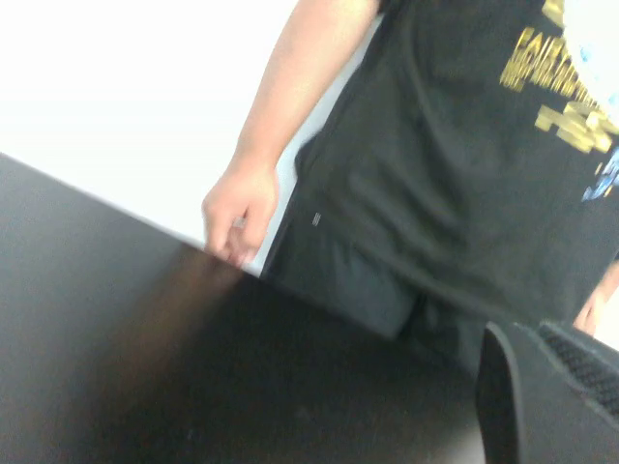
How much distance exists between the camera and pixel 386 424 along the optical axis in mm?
483

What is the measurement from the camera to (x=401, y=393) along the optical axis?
0.533m

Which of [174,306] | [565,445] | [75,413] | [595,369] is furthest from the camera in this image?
[174,306]

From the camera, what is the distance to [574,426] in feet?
0.232

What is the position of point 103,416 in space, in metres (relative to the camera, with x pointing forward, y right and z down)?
(0.372, -0.128, 0.112)

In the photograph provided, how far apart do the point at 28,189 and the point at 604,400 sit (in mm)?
590

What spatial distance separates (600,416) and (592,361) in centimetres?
2.0

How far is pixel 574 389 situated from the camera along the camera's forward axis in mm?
82

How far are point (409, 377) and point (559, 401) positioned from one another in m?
0.503

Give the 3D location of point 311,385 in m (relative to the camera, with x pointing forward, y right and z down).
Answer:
(0.488, 0.005, 0.122)

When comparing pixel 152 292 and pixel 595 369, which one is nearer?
pixel 595 369

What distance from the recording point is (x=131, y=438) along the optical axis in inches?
14.40

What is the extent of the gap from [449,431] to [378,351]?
10.5cm

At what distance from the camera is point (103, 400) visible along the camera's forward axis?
1.257ft

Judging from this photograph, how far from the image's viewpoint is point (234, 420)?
0.415 metres

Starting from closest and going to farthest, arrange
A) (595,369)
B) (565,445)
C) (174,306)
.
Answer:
(565,445) → (595,369) → (174,306)

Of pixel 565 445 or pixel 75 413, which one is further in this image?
pixel 75 413

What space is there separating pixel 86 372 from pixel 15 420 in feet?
0.199

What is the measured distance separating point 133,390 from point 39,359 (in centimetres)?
6.5

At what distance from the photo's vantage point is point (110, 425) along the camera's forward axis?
368 mm

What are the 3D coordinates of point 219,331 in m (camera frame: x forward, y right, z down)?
(0.502, -0.074, 0.079)

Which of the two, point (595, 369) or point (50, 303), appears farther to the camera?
point (50, 303)

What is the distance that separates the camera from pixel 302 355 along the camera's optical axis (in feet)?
1.708
